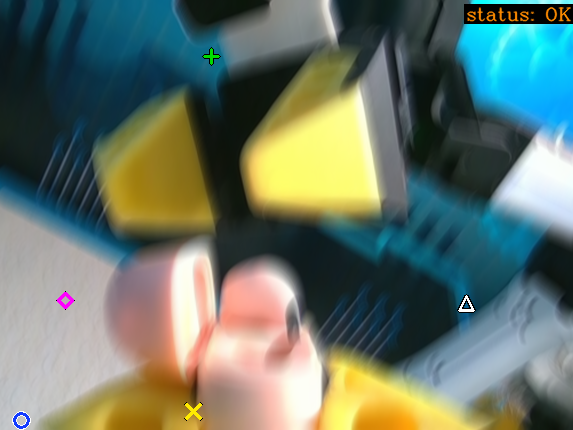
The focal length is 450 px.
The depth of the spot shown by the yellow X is 6.7 centimetres.
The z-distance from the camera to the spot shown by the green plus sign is 63.9 centimetres.
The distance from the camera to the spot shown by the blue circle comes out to 38.1 centimetres.
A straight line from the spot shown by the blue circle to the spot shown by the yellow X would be 41.7 centimetres long.
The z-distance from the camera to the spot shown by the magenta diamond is 53.9 centimetres.
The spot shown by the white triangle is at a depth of 76.8 centimetres.
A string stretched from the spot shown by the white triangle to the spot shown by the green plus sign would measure 57.3 centimetres.
